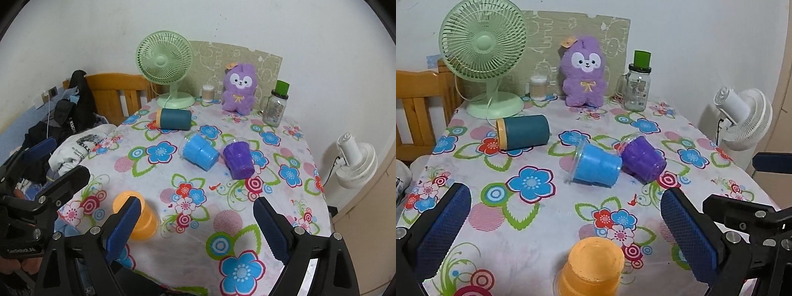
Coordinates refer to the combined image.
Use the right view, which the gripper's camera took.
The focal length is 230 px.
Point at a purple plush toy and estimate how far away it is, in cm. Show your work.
Position in the image: (584, 74)
Opposite edges: (581, 37), (584, 107)
Span in pixels = sqrt((584 - 581)^2 + (107 - 37)^2) = 70 px
Physical span: about 22.5 cm
Distance = focal length * physical span / span in pixels = 230 * 22.5 / 70 = 73.9 cm
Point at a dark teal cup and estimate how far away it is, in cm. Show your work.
Position in the image: (523, 132)
Opposite edges: (497, 135), (549, 129)
Span in pixels = sqrt((549 - 497)^2 + (135 - 129)^2) = 52 px
Physical span: about 11.2 cm
Distance = focal length * physical span / span in pixels = 230 * 11.2 / 52 = 49.5 cm
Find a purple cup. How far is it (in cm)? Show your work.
Position in the image: (644, 159)
Opposite edges: (630, 175), (653, 146)
Span in pixels = sqrt((653 - 630)^2 + (175 - 146)^2) = 37 px
Physical span: about 6.8 cm
Distance = focal length * physical span / span in pixels = 230 * 6.8 / 37 = 42.3 cm
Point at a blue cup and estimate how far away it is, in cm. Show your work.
Position in the image: (596, 167)
Opposite edges: (592, 185), (600, 148)
Span in pixels = sqrt((600 - 592)^2 + (185 - 148)^2) = 38 px
Physical span: about 6.5 cm
Distance = focal length * physical span / span in pixels = 230 * 6.5 / 38 = 39.3 cm
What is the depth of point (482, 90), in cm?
74.0
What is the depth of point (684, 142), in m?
0.54
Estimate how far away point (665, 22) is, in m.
0.73
